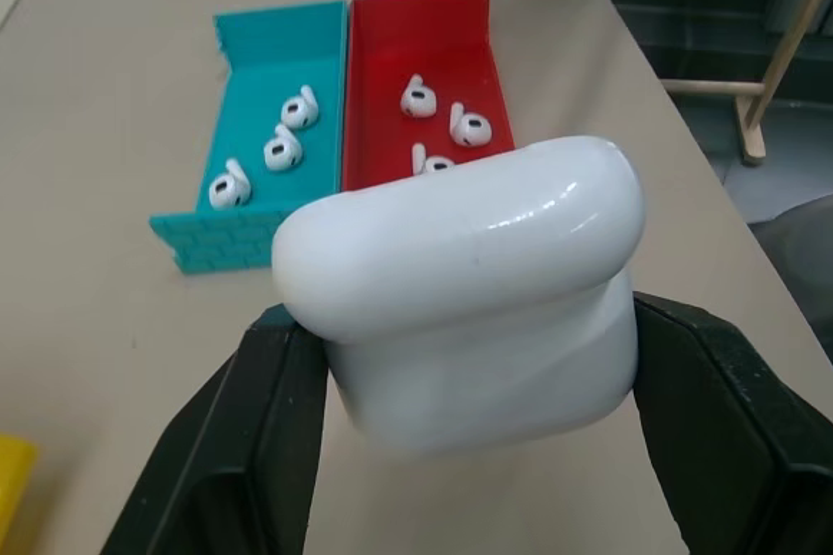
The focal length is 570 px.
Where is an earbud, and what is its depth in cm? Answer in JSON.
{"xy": [470, 129], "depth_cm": 24.7}
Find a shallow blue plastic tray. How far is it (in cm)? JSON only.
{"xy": [283, 49], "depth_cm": 29.9}
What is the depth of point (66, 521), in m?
0.172
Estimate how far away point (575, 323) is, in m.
0.084
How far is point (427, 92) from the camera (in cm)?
26.5
